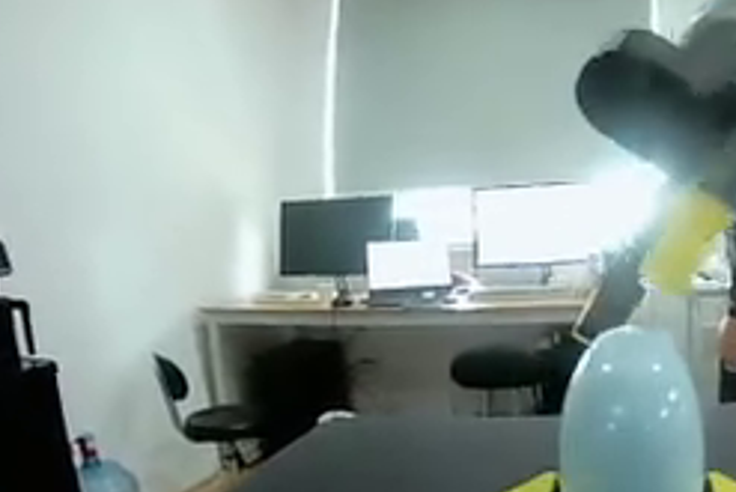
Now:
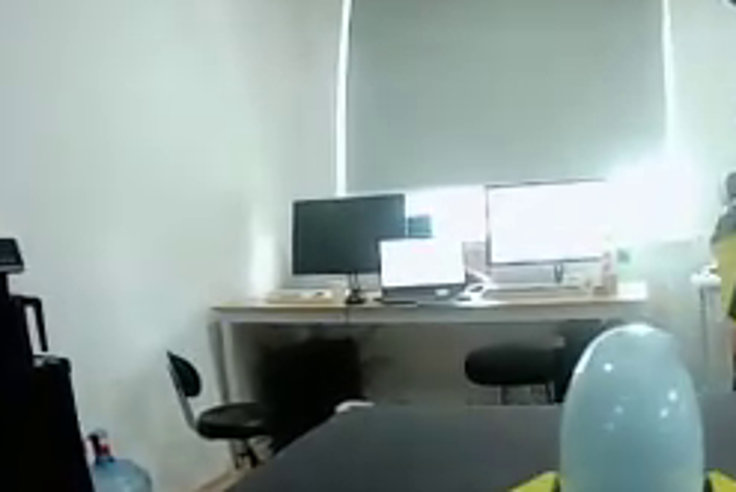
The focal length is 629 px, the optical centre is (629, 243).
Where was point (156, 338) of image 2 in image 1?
[143, 340]
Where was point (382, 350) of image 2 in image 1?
[369, 352]
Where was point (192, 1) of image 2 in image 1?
[180, 1]
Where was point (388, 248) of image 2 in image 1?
[375, 250]
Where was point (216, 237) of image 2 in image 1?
[203, 237]
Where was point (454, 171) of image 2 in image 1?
[443, 171]
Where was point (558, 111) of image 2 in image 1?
[546, 113]
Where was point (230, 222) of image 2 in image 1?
[218, 222]
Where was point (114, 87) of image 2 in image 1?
[102, 88]
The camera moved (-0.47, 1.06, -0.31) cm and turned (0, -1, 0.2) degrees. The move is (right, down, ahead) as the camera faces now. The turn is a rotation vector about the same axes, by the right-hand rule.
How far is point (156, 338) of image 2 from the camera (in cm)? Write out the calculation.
Same point in image 1: (143, 340)
Lens distortion: too large to triangulate
Estimated depth ≈ 173.1 cm
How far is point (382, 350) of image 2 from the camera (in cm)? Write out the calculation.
Same point in image 1: (369, 352)
Lens distortion: too large to triangulate
Estimated depth ≈ 253.7 cm
